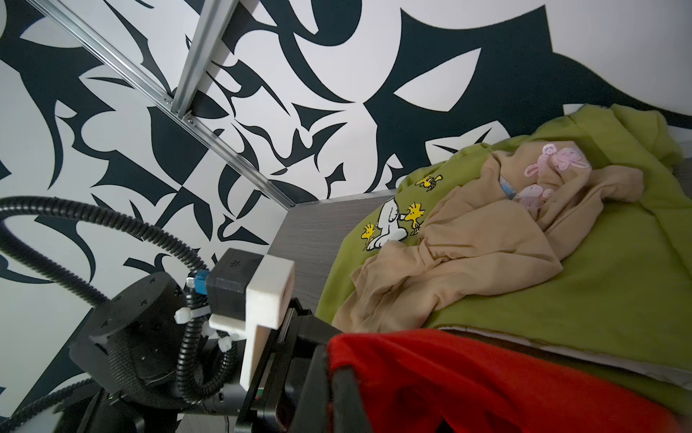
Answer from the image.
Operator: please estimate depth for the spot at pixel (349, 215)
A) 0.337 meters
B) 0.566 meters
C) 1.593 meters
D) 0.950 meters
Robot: B
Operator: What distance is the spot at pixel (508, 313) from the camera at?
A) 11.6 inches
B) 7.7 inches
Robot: B
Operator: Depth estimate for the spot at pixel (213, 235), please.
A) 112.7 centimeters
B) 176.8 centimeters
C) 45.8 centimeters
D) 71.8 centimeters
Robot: D
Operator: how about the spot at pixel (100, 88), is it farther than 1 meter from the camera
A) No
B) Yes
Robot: A
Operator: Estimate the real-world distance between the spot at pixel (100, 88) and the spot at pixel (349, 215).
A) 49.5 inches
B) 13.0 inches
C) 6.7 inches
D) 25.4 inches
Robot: D
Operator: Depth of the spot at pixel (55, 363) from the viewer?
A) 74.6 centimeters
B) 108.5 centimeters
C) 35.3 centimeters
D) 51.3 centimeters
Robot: D
